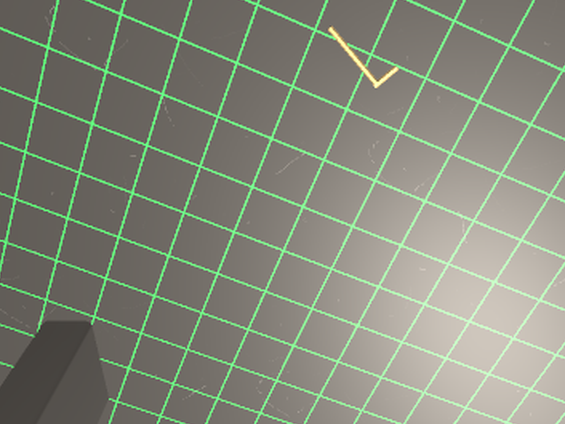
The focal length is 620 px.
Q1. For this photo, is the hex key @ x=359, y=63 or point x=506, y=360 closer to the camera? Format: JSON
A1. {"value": "hex key @ x=359, y=63"}

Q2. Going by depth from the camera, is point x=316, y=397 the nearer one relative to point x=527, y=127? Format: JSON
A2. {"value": false}

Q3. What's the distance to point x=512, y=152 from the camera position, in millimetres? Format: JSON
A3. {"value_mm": 334}

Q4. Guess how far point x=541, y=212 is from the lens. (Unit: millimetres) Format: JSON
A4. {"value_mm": 347}

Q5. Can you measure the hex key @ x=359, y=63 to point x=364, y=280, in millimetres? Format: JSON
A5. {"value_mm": 134}

